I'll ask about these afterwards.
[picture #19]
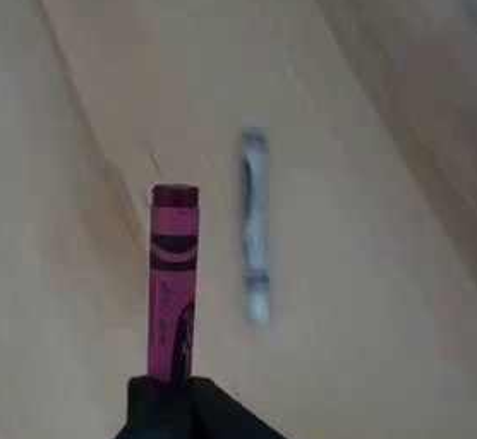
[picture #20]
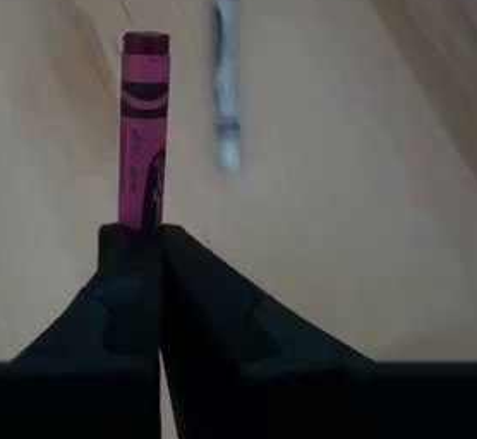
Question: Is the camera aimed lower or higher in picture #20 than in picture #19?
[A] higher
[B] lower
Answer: B

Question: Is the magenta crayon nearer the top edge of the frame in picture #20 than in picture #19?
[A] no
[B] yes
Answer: B

